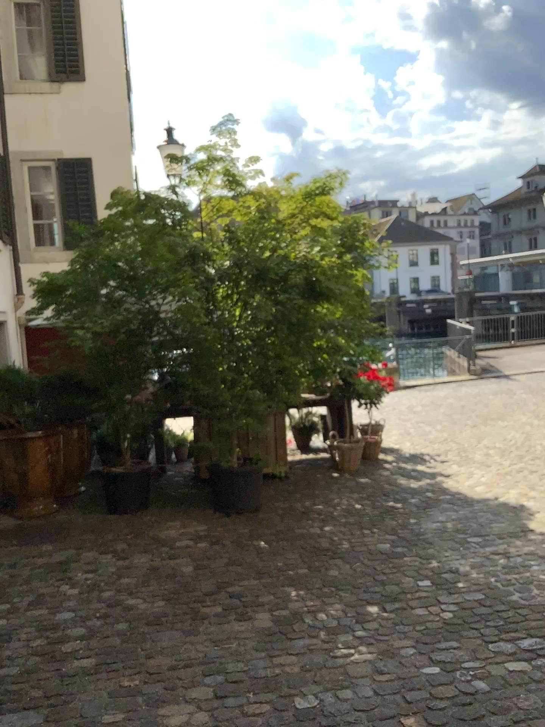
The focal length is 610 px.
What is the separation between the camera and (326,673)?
2.61 meters

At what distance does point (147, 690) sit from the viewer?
254 cm

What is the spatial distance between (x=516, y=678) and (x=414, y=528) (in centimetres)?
196

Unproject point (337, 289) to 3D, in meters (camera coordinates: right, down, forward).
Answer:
(0.52, -0.58, 4.97)

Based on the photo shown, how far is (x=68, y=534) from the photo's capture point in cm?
479

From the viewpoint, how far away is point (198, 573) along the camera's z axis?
3797mm

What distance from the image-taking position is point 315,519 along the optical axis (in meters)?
4.80

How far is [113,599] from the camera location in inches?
137

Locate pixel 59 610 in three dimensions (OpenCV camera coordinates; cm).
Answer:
(-118, 137, 334)

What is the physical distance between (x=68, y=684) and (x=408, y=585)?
6.16ft

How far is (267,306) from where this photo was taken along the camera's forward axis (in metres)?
4.75

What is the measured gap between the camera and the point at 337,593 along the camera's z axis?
11.2ft

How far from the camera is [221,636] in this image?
2.98 metres

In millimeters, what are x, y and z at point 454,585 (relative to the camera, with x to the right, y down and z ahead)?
(1025, 1269, 3457)
